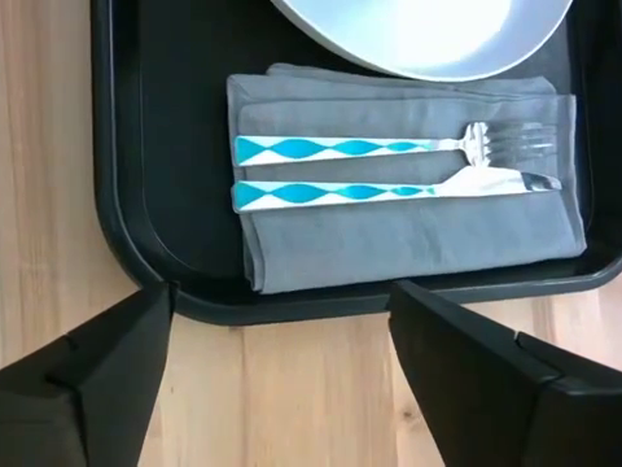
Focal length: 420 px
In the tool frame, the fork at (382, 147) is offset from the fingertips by 6.2 cm to the right, 1.8 cm up and 13.7 cm forward.
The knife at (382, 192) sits 14.1 cm from the gripper's fingertips.
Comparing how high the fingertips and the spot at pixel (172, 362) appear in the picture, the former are higher.
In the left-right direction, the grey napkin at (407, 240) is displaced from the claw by 7.6 cm to the right.
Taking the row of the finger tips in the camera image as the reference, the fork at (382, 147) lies above it.
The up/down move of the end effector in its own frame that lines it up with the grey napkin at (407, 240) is 3.0 cm down.
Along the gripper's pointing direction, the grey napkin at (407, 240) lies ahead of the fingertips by 12.0 cm.
